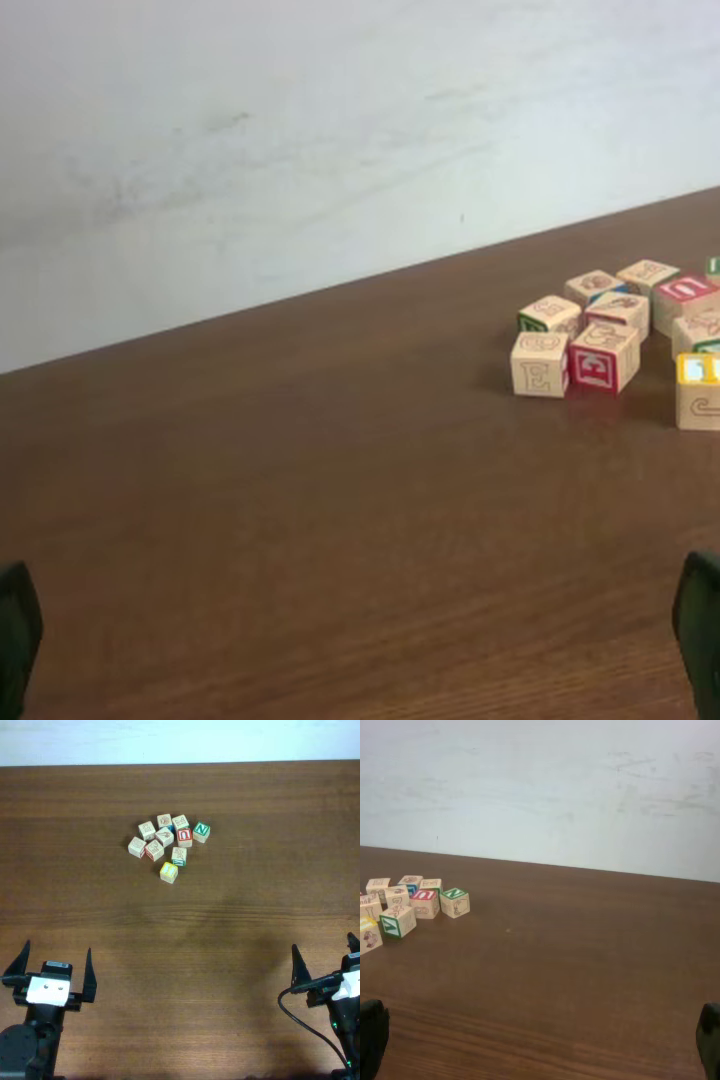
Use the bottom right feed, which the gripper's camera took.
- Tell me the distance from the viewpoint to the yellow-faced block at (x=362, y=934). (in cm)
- Approximately 38.1 cm.
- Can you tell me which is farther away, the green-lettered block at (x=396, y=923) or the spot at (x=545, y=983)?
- I think the green-lettered block at (x=396, y=923).
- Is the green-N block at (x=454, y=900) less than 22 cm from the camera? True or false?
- False
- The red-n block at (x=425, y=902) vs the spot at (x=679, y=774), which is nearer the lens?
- The red-n block at (x=425, y=902), it seems.
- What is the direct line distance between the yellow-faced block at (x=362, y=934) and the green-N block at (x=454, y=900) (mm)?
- About 122 mm apart.
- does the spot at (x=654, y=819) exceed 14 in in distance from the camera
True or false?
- True
